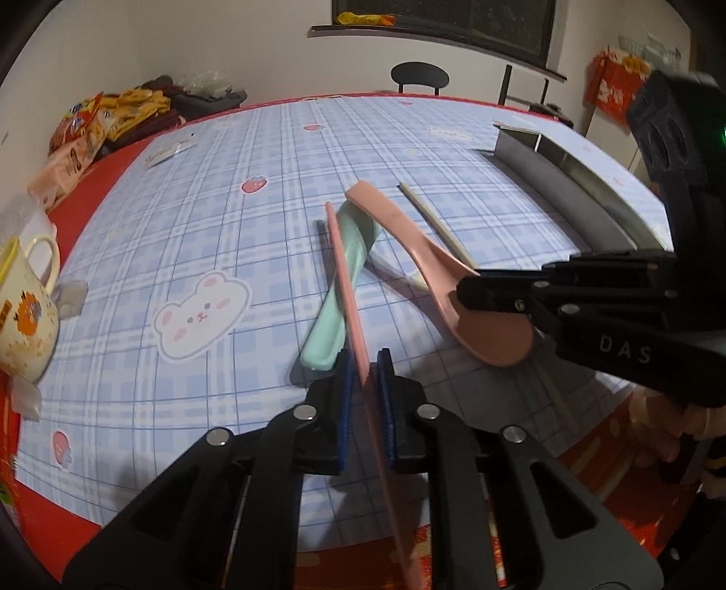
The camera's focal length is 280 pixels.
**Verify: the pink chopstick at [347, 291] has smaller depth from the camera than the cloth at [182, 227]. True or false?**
true

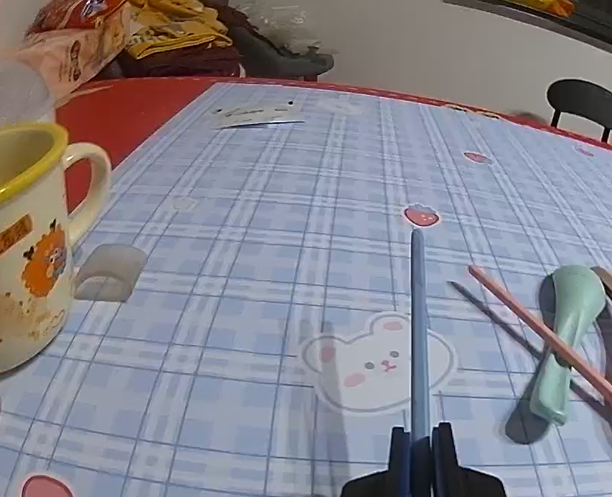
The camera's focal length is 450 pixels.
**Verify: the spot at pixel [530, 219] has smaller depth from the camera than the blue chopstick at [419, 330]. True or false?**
false

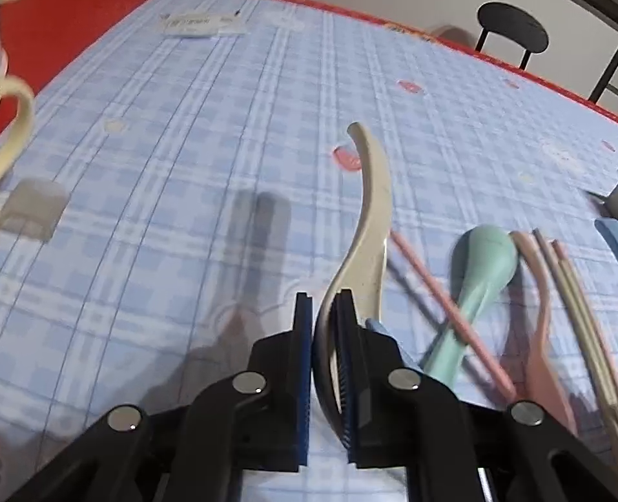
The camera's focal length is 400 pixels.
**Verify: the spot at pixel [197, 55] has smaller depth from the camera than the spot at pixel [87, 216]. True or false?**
false

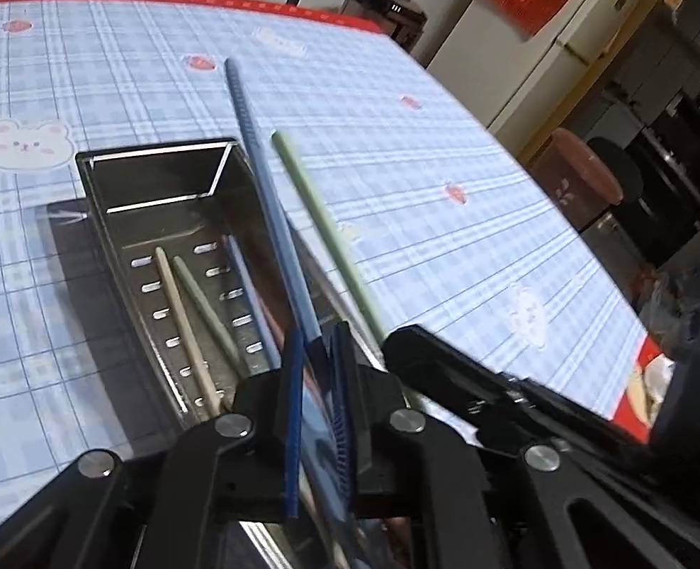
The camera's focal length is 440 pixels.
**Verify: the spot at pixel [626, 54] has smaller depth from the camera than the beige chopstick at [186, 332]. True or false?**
false

